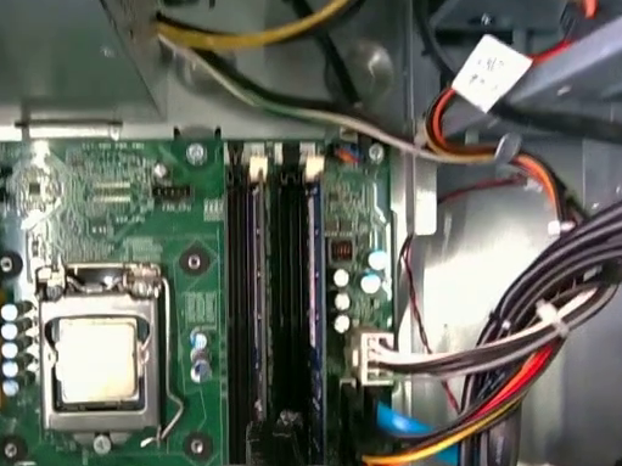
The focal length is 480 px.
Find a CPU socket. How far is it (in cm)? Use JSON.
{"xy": [99, 312], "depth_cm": 18.9}
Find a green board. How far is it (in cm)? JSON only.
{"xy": [71, 202], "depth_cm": 19.3}
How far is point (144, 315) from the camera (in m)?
0.189
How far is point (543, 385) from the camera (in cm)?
22.0
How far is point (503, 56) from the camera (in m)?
0.117
